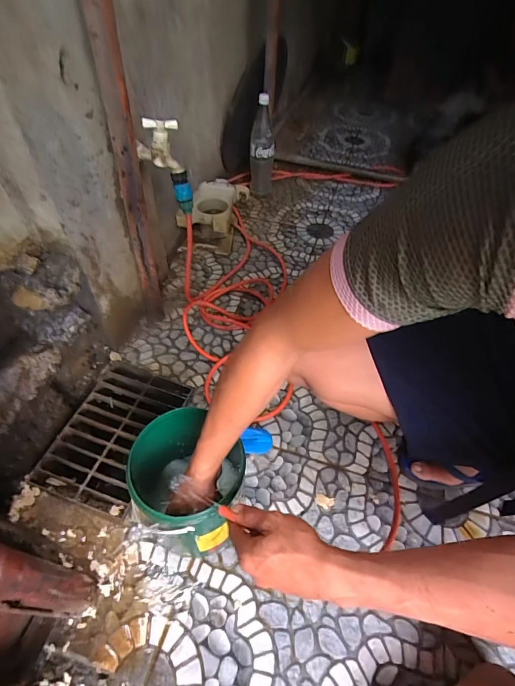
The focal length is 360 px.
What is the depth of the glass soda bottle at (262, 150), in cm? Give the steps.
Endpoints: (262, 92), (262, 196)
Physical span ≈ 37.0 cm
Span in the image = 196 - 92 = 104 px
Distance = focal length * physical span / span in the image = 360 * 37.0 / 104 = 128.1 cm
